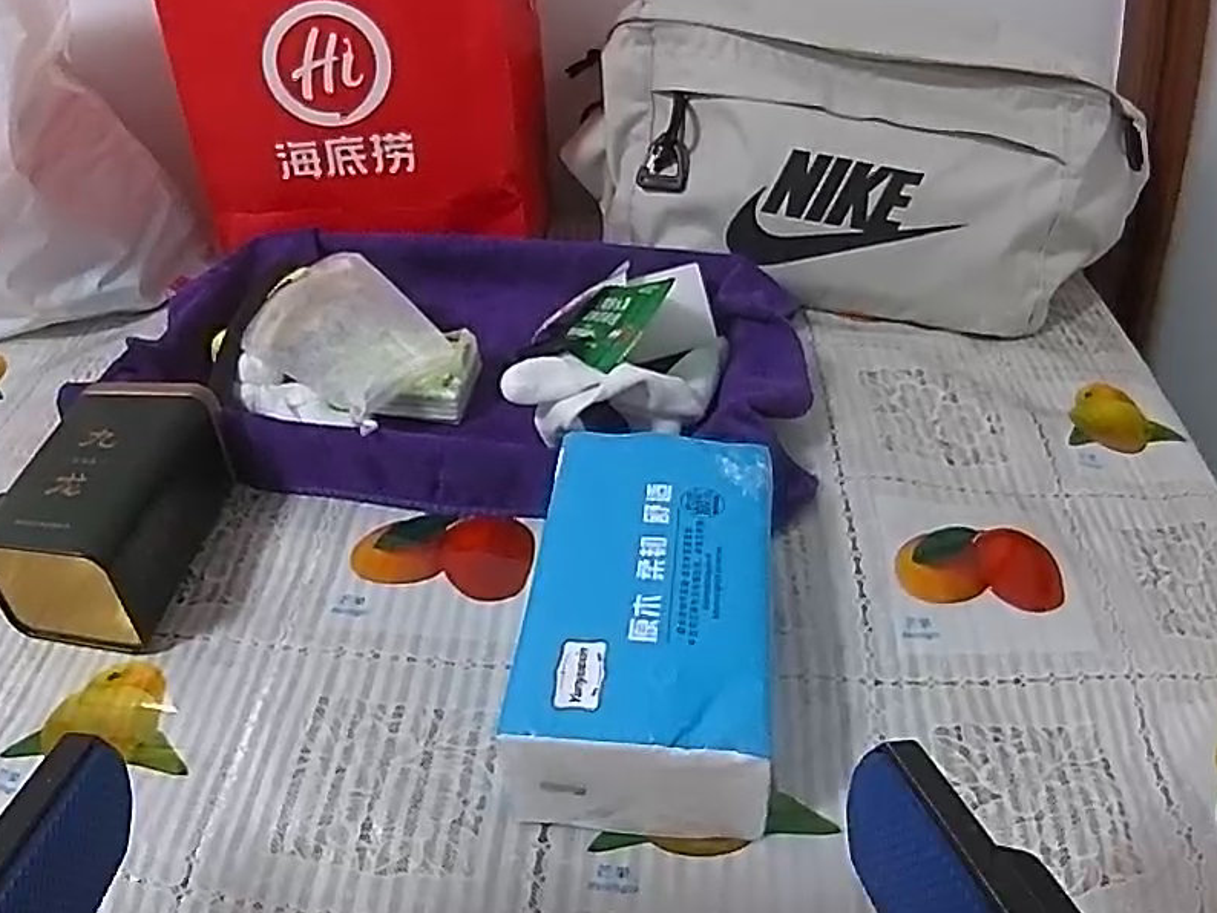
**Question:** In this image, is the blue tissue pack narrower than 2.5 inches? (yes/no)
**Answer:** no

